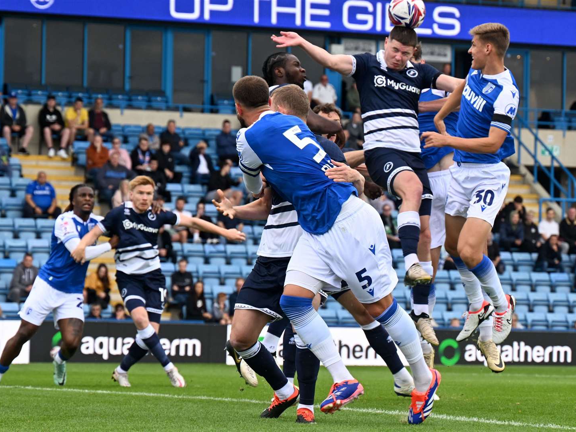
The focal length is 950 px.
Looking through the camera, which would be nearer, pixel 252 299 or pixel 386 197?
pixel 252 299

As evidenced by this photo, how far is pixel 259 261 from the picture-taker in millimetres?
7595

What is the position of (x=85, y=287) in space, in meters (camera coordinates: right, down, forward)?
(-3.84, 1.35, 18.00)

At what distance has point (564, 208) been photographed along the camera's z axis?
80.3 feet

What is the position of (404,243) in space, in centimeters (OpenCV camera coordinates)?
(104, 24, 848)

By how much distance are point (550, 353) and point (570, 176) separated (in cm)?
847

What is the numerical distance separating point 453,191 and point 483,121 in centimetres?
77

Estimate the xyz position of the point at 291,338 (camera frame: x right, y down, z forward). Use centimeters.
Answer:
(3, 115, 891)

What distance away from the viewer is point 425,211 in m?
9.09

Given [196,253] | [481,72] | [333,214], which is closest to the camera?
[333,214]

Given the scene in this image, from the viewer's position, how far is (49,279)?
1142 cm

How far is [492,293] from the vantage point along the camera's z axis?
8.93 metres

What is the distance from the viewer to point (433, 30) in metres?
26.8

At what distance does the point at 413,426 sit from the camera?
684cm

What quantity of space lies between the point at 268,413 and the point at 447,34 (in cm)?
2114

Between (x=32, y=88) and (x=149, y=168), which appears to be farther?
(x=32, y=88)

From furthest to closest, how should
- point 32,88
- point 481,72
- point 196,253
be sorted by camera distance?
1. point 32,88
2. point 196,253
3. point 481,72

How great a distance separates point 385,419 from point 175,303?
11.2m

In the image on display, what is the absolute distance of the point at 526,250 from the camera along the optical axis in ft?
74.0

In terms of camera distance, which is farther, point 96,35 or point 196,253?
point 96,35

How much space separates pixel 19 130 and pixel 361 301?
54.9 feet

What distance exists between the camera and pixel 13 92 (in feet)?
77.5

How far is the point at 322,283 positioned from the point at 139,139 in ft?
50.8
